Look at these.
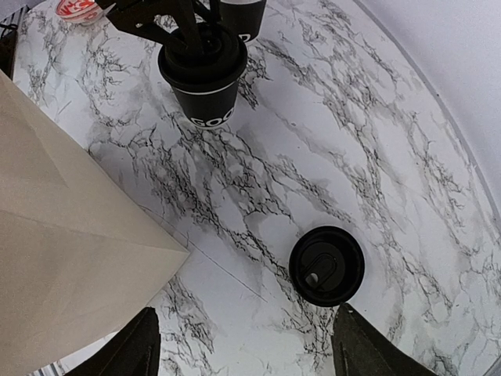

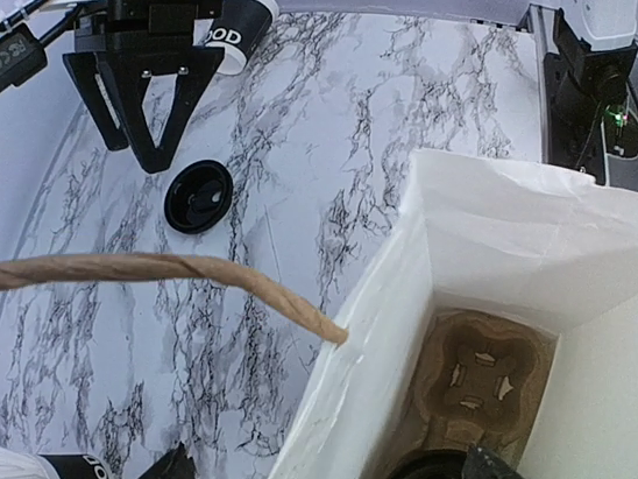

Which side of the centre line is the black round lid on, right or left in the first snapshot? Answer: Right.
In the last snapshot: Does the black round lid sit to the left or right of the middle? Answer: Left.
